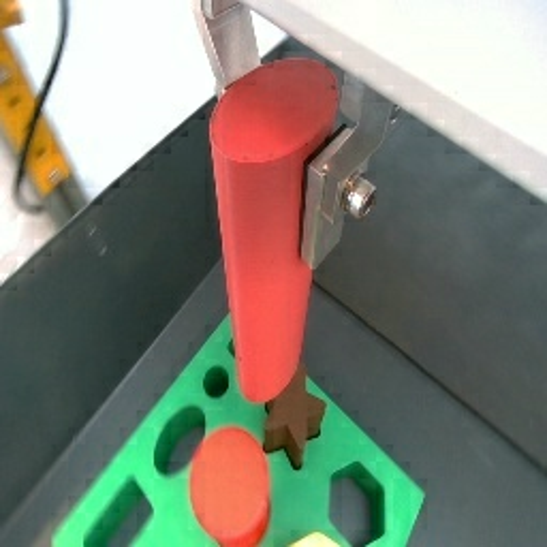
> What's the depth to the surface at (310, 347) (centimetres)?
41
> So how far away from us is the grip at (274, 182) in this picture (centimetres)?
11
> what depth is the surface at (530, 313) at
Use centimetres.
33
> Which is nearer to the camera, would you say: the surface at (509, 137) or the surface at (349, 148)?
surface at (509, 137)
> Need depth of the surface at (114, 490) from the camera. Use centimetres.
29
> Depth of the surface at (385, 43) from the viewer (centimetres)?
7
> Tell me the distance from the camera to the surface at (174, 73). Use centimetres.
44
